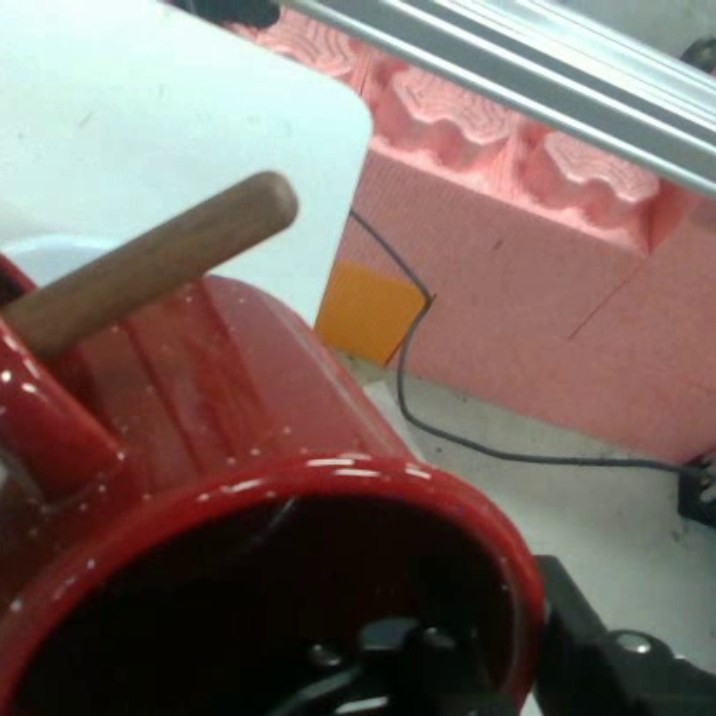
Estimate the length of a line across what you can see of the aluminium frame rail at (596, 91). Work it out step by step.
Actual size ~ 8.1 cm
Edges: (577, 135), (622, 34)
Apparent size = sqrt((622 - 577)**2 + (135 - 34)**2) = 111 px
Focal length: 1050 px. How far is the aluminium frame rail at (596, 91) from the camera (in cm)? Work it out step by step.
Depth = focal length * actual size / apparent size = 1050 * 8.1 / 111 = 76.6 cm
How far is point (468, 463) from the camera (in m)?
1.222
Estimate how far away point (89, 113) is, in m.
0.546
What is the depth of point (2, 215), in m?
0.504
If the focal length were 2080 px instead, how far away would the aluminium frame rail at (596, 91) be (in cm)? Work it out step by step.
Depth = focal length * actual size / apparent size = 2080 * 8.1 / 111 = 151.8 cm
